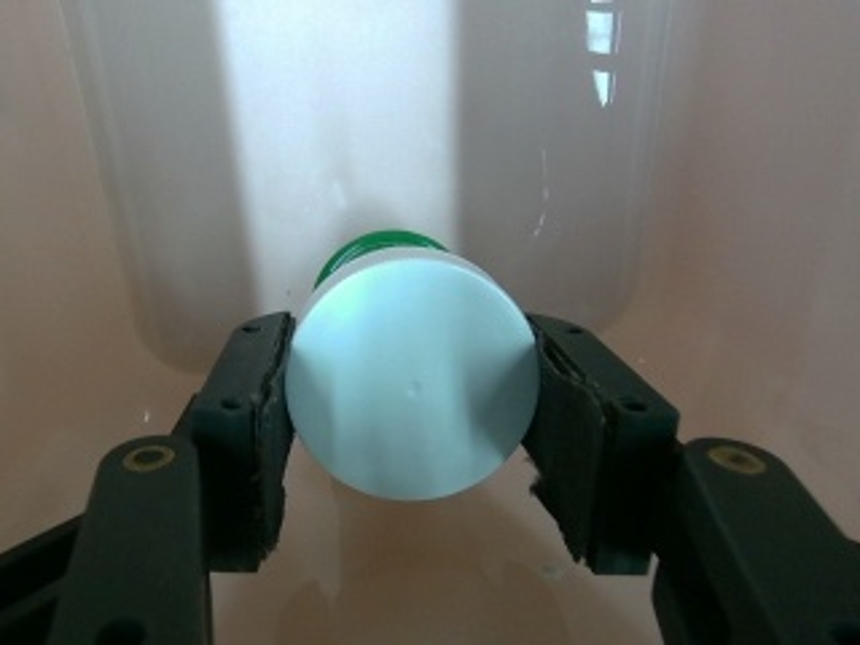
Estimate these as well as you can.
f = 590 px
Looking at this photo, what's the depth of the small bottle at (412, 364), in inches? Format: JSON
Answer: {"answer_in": 3.5}
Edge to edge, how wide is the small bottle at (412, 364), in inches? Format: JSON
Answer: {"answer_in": 1.5}
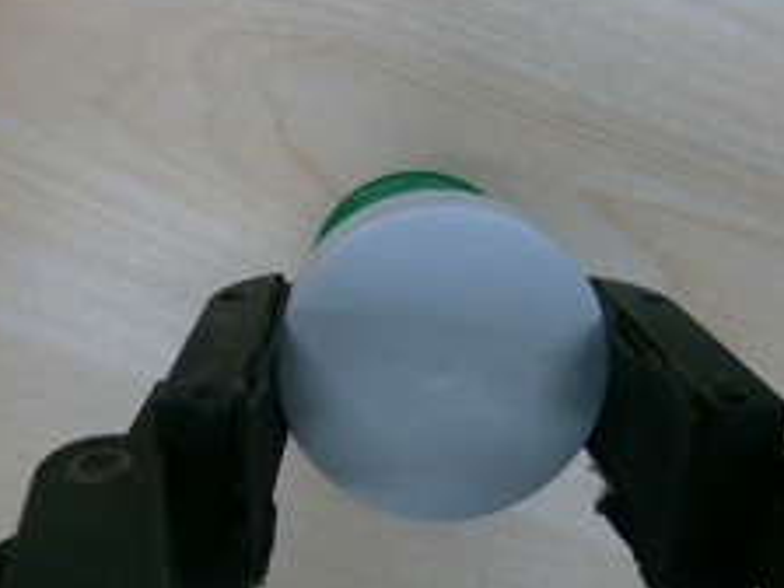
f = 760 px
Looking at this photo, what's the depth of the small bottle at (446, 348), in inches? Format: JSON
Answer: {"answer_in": 3.5}
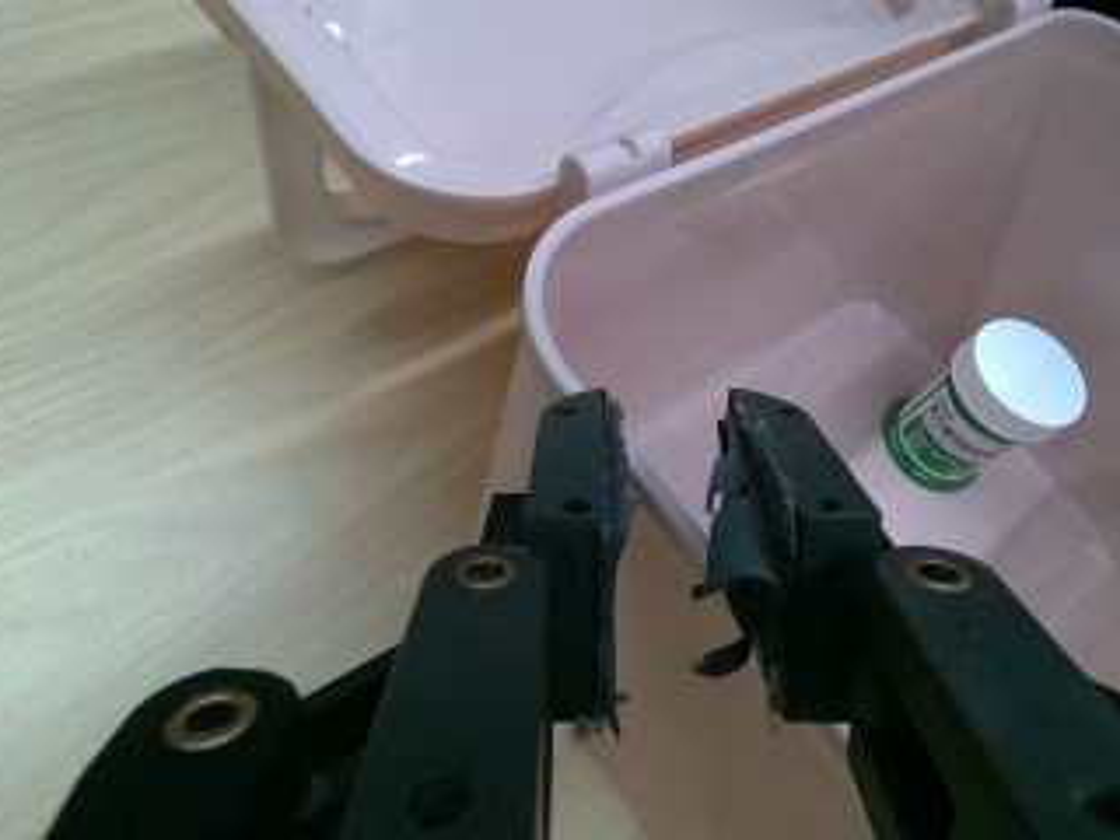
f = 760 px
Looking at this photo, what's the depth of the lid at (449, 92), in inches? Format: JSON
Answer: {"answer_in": 7.3}
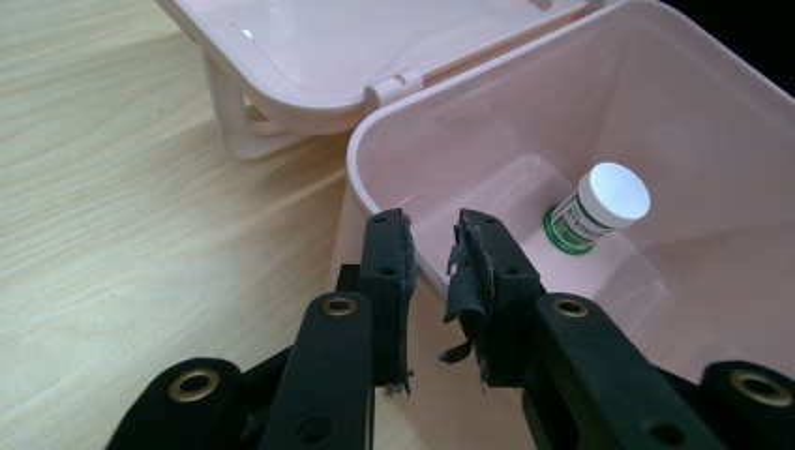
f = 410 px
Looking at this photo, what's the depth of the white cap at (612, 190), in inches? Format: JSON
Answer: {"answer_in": 9.5}
